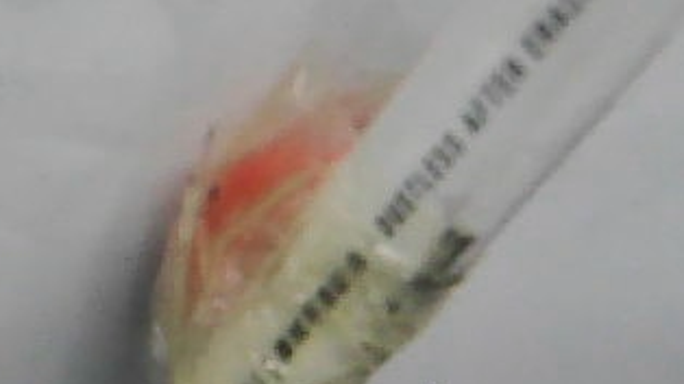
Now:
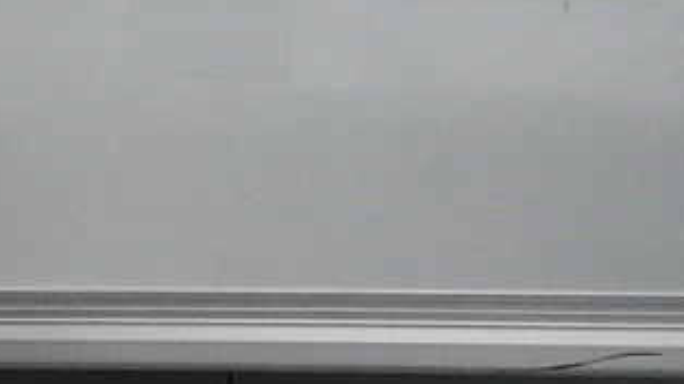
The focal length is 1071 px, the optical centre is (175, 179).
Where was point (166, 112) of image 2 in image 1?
out of view
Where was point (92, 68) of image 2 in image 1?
out of view
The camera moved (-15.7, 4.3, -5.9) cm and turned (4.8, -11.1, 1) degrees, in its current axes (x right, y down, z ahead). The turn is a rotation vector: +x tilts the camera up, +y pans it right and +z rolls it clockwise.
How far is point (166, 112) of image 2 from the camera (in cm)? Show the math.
Same point in image 1: out of view, so can't triangulate
Estimated depth ≈ 20.4 cm
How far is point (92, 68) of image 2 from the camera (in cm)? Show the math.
Same point in image 1: out of view, so can't triangulate
Estimated depth ≈ 20.2 cm
